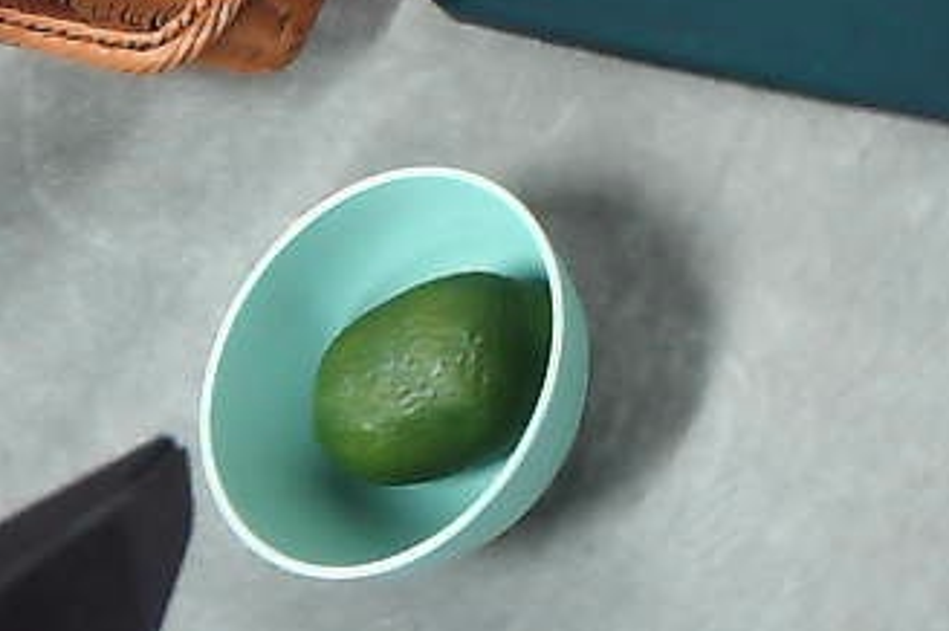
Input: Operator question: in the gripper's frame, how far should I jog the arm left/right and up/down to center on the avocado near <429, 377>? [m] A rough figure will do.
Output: Left 0.07 m, down 0.12 m.
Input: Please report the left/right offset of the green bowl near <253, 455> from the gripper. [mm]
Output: Left 122 mm.
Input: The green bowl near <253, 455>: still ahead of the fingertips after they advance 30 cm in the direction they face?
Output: No.
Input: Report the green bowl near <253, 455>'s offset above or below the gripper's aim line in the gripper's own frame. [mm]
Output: Down 146 mm.
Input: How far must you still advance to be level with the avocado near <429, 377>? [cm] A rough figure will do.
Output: Roughly 22 cm.
